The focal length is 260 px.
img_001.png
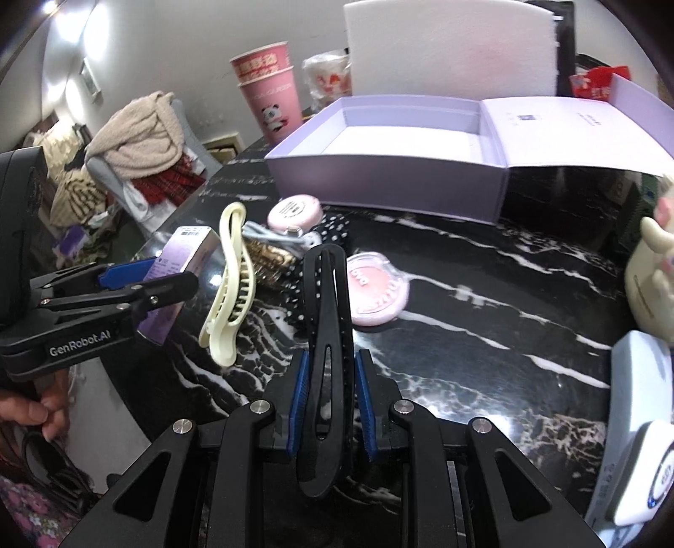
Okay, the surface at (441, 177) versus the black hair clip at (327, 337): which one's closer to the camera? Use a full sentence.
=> Depth-wise, of the surface at (441, 177) and the black hair clip at (327, 337), the nearer is the black hair clip at (327, 337).
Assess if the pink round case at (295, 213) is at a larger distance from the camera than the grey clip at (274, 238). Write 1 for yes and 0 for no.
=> 1
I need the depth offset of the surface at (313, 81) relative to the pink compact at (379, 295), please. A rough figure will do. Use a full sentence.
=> The front-to-back separation from the pink compact at (379, 295) back to the surface at (313, 81) is 22 centimetres.
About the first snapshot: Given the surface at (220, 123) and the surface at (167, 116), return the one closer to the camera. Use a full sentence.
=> Between the surface at (167, 116) and the surface at (220, 123), the nearer to the camera turns out to be the surface at (167, 116).
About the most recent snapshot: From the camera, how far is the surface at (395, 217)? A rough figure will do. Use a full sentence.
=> Seen from the camera, the surface at (395, 217) lies at a depth of 22 centimetres.
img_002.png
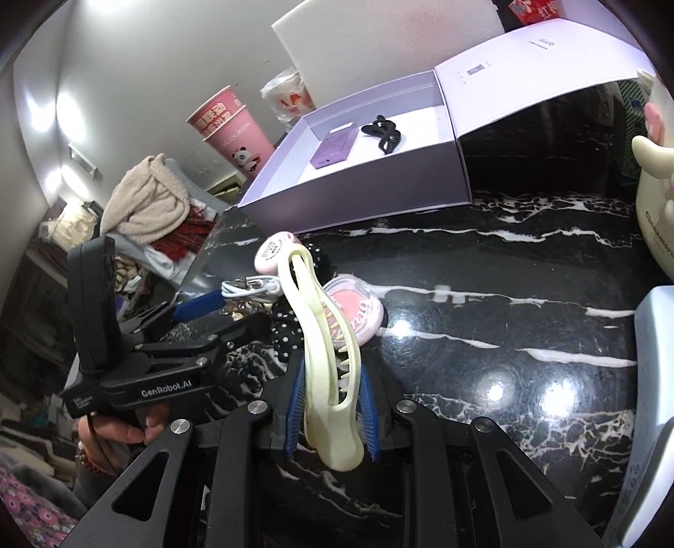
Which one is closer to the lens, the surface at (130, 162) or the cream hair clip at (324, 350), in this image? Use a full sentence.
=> Between the surface at (130, 162) and the cream hair clip at (324, 350), the lens is nearest to the cream hair clip at (324, 350).
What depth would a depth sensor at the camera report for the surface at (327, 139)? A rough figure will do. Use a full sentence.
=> The distance between the camera and the surface at (327, 139) comes out to 33 centimetres.
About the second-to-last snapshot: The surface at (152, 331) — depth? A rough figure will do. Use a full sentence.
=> Looking through the camera, the surface at (152, 331) is about 13 centimetres away.
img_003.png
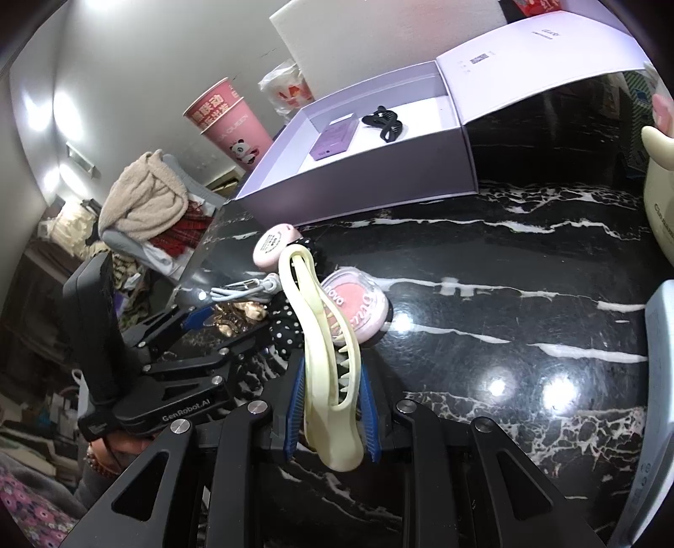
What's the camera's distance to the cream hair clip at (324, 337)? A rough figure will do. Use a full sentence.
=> The cream hair clip at (324, 337) is at a depth of 11 centimetres.
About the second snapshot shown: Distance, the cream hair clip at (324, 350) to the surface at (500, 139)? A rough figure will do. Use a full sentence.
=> The real-world distance between the cream hair clip at (324, 350) and the surface at (500, 139) is approximately 26 centimetres.
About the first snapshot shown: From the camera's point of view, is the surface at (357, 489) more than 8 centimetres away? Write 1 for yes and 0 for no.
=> 1
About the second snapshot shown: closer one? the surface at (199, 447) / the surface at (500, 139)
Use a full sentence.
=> Between the surface at (199, 447) and the surface at (500, 139), the one that comes first in depth is the surface at (199, 447).
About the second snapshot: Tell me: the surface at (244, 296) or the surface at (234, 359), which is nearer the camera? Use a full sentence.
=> Depth-wise, of the surface at (244, 296) and the surface at (234, 359), the nearer is the surface at (244, 296).
